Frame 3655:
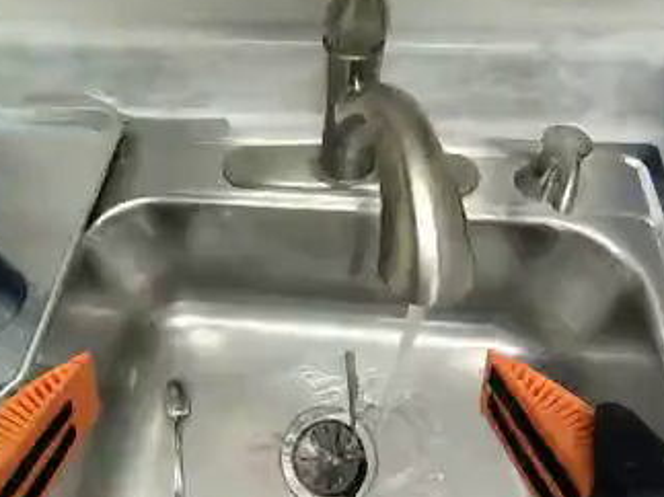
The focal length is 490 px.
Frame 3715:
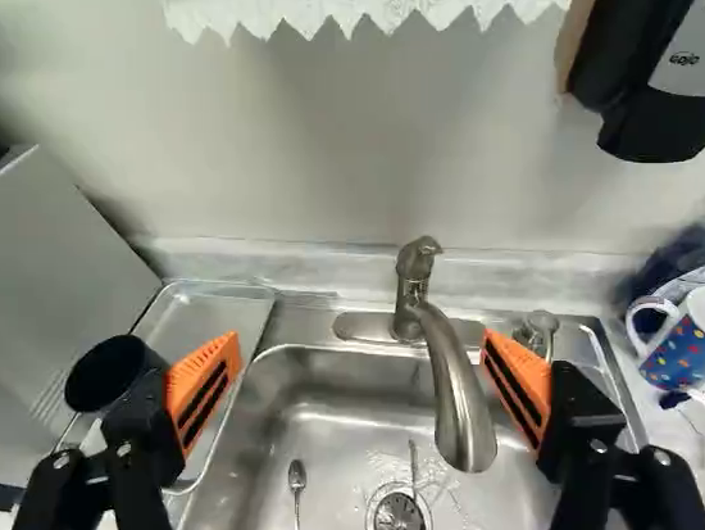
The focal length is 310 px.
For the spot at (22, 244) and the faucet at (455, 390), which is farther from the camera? spot at (22, 244)
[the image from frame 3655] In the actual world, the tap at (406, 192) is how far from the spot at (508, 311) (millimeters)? 365
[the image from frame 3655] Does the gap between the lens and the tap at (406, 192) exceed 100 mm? Yes.
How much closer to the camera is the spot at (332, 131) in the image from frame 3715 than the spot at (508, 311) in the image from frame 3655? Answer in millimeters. 183
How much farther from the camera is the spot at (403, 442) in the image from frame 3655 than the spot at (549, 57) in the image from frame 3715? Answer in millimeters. 283
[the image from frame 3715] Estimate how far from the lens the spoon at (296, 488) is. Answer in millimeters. 556
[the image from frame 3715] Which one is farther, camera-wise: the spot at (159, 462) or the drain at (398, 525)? drain at (398, 525)
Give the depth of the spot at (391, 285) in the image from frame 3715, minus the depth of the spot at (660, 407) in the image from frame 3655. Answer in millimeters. 150
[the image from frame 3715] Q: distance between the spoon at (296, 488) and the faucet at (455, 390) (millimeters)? 460
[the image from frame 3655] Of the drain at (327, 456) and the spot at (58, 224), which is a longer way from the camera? drain at (327, 456)
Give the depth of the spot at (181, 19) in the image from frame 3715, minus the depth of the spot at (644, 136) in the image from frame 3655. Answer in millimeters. -382
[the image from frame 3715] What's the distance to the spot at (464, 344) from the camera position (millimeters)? 489
